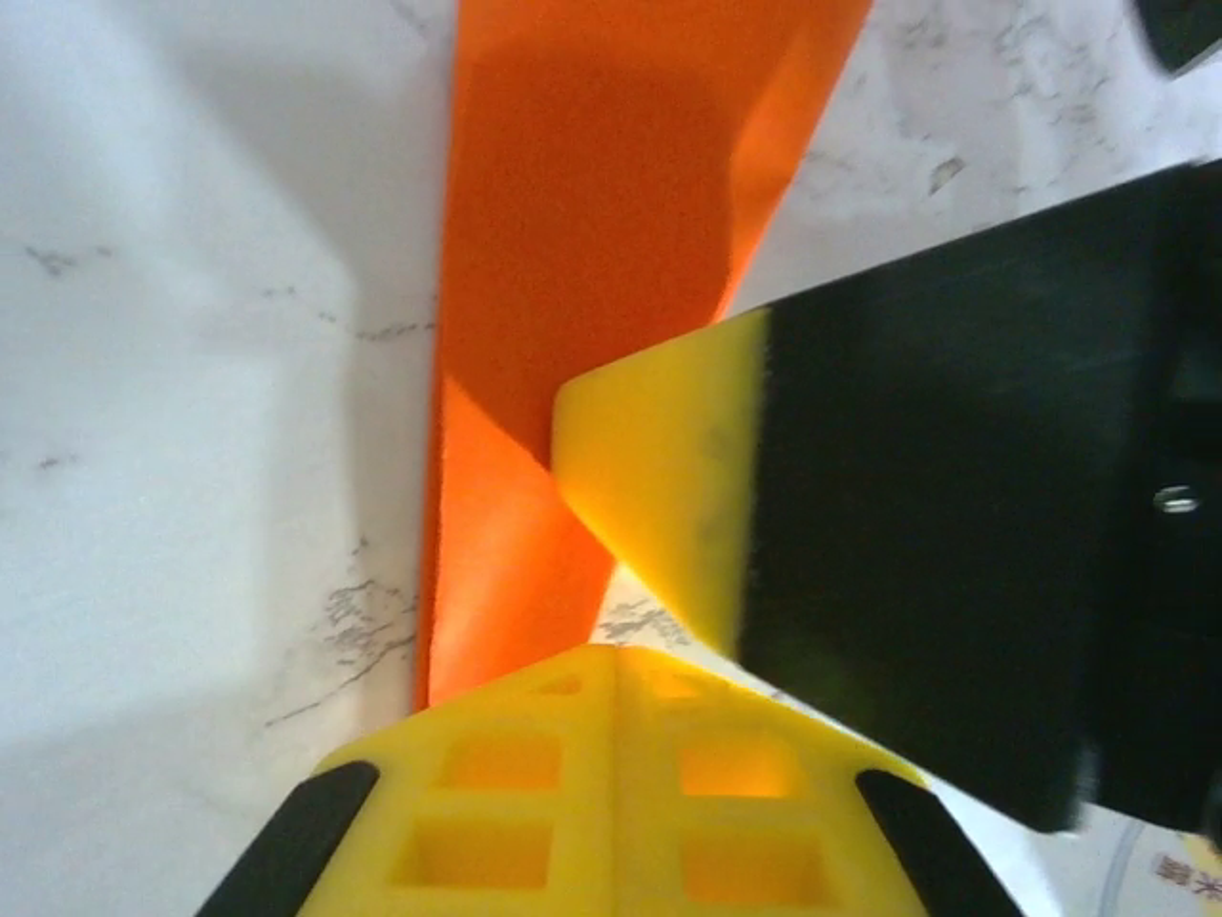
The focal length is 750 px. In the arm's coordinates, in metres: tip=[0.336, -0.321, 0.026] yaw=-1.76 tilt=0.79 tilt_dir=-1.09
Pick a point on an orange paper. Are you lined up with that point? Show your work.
Orange paper: pixel (631, 134)
Where the gripper would land if it went straight down: (555, 659)
Gap right in the image ≈ 0.010 m
Gap up in the image ≈ 0.074 m
Image right, in the arm's axes = (cos(yaw), sin(yaw)) = (cos(-1.76), sin(-1.76)) = (-0.188, -0.982)
Image up, in the arm's axes = (-sin(yaw), cos(yaw)) = (0.982, -0.188)
Move = gap right * image right + gap up * image up = 0.010 * (-0.188, -0.982) + 0.074 * (0.982, -0.188) = (0.071, -0.024) m
New position = tip + move = (0.336, -0.321) + (0.071, -0.024) = (0.407, -0.345) m
Length of the move = sqrt(0.071^2 + (-0.024)^2) = 0.075 m
Lined up (within 0.02 m)? 0.075 >= 0.02, so no
